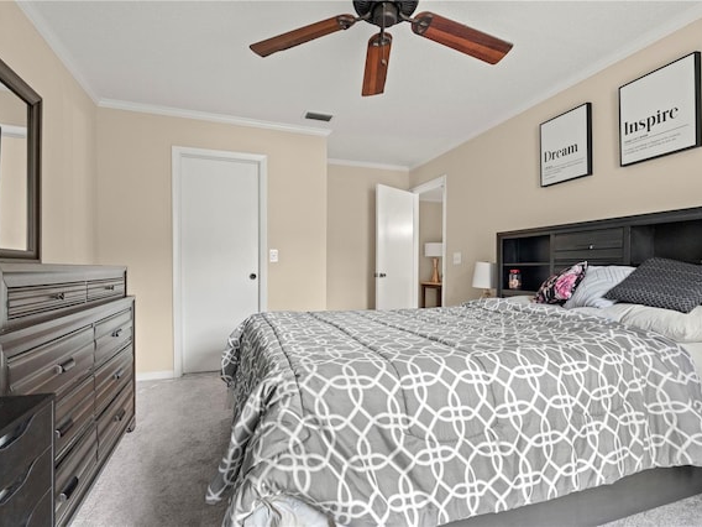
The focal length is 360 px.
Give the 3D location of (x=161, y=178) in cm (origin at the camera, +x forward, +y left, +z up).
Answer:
(333, 178, 80)

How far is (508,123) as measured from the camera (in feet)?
11.1

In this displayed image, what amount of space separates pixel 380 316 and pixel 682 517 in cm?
150

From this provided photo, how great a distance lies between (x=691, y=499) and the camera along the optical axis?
1496mm

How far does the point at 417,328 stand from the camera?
1694mm

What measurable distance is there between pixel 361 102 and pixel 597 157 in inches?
75.6

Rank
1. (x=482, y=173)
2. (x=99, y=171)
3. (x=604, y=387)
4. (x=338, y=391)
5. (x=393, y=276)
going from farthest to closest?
(x=393, y=276)
(x=482, y=173)
(x=99, y=171)
(x=604, y=387)
(x=338, y=391)

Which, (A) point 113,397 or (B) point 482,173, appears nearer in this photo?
(A) point 113,397

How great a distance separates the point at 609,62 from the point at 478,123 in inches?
48.9

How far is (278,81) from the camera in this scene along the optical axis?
2.81 metres

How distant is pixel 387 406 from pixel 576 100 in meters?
2.90

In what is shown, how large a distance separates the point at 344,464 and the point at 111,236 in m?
3.21

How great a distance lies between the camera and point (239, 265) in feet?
11.9

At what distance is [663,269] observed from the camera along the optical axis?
1.88 metres

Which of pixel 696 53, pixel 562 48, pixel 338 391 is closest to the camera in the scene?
pixel 338 391

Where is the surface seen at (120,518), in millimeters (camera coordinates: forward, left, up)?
(1416, 922, -1020)

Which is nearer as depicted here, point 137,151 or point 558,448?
point 558,448

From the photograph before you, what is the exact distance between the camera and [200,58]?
251 cm

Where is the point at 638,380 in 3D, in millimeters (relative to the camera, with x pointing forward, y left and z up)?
(1280, -1032, -420)

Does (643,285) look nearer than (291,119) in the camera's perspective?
Yes

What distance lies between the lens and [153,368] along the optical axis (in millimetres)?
3319

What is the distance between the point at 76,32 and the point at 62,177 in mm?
929

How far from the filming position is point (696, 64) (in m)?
2.00
